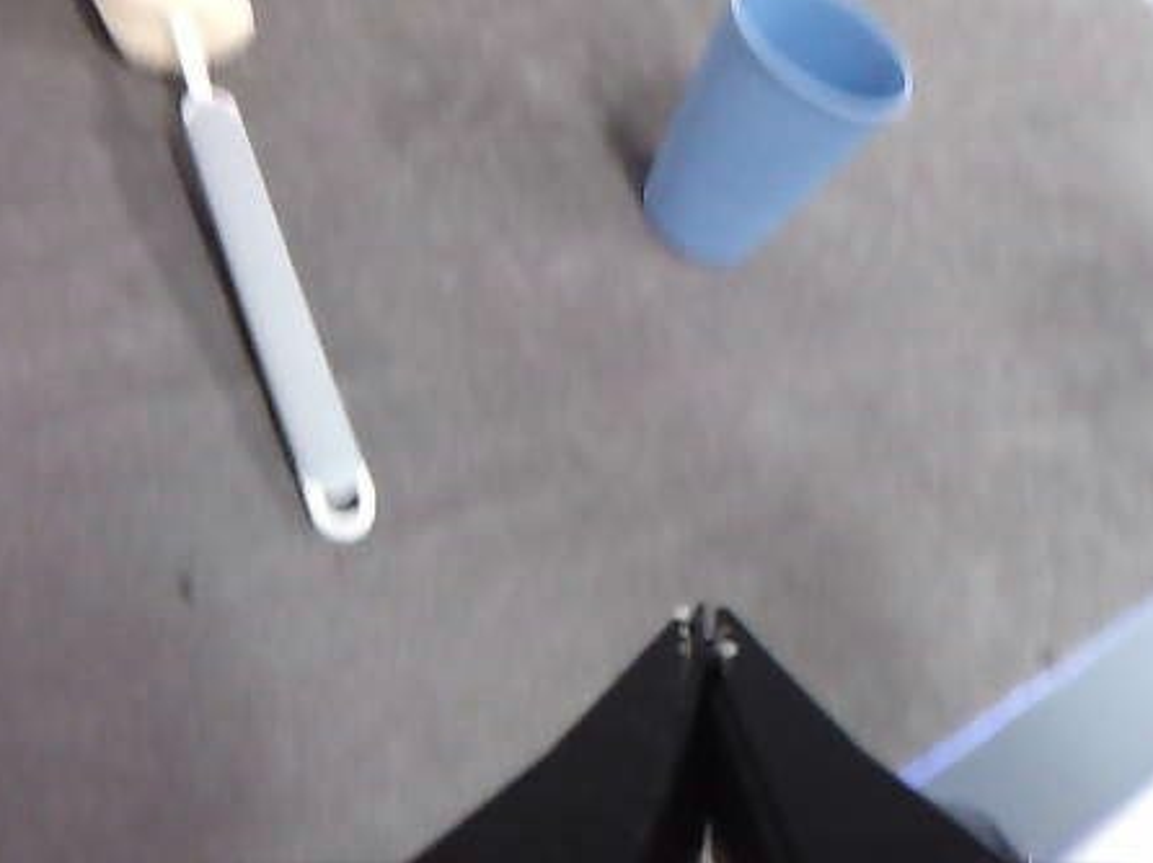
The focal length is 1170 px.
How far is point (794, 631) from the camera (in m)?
0.418
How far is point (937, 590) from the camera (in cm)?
46.4
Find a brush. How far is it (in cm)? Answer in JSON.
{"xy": [218, 151], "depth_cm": 39.4}
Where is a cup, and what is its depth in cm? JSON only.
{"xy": [774, 114], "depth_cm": 44.5}
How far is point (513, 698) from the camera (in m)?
0.352
